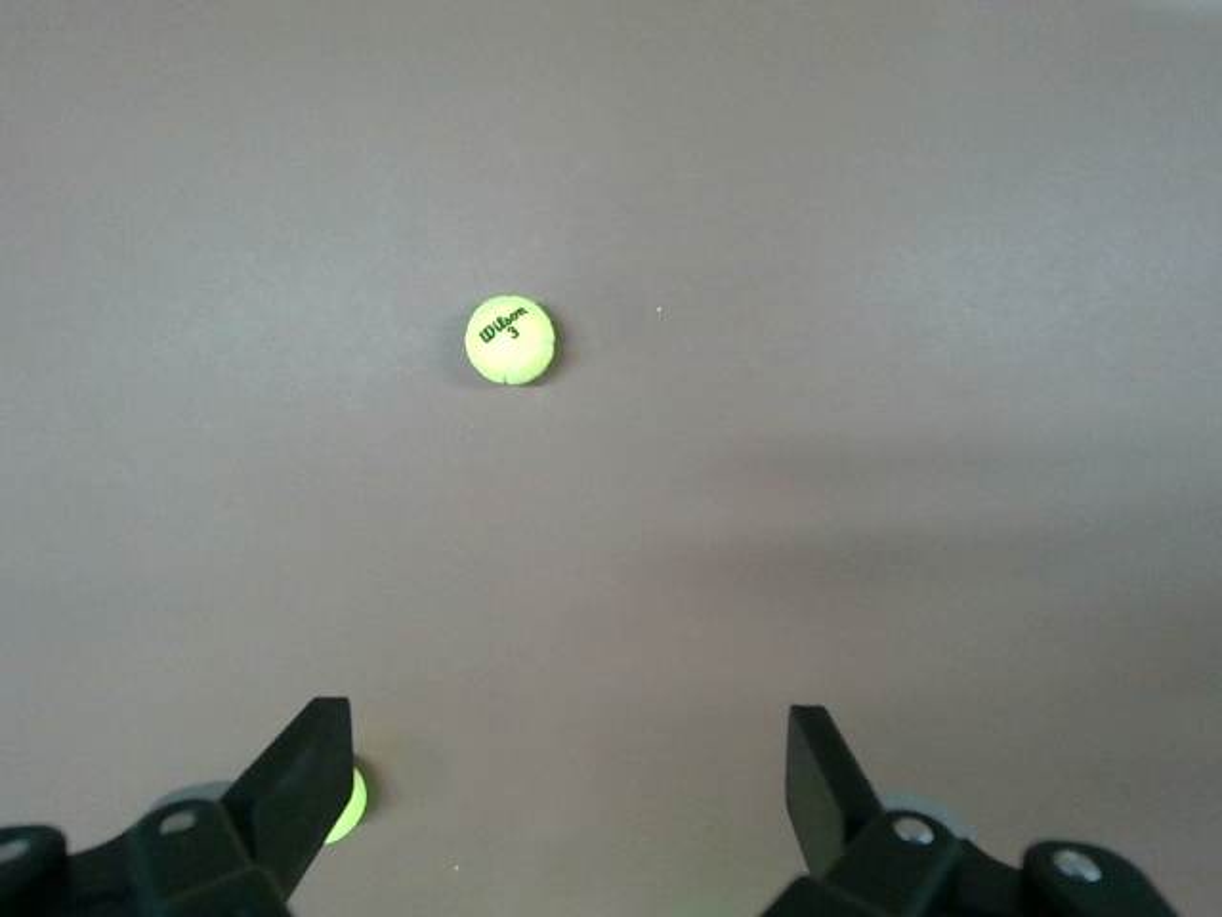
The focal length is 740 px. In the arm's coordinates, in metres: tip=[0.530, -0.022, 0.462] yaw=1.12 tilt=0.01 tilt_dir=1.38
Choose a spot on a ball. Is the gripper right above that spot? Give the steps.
Ball: at (510, 335)
Where the gripper would land: (598, 494)
Error right in the image ≈ -0.062 m
Error up in the image ≈ 0.128 m
Image right, in the arm's axes = (cos(yaw), sin(yaw)) = (cos(1.12), sin(1.12)) = (0.436, 0.900)
Image up, in the arm's axes = (-sin(yaw), cos(yaw)) = (-0.900, 0.436)
Move = error right * image right + error up * image up = -0.062 * (0.436, 0.900) + 0.128 * (-0.900, 0.436) = (-0.142, 0.000) m
Goal = tip + move = (0.530, -0.022) + (-0.142, 0.000) = (0.388, -0.022) m
Distance to move = sqrt((-0.142)^2 + 0.000^2) = 0.142 m
Lined up (within 0.02 m)? 0.142 >= 0.02, so no
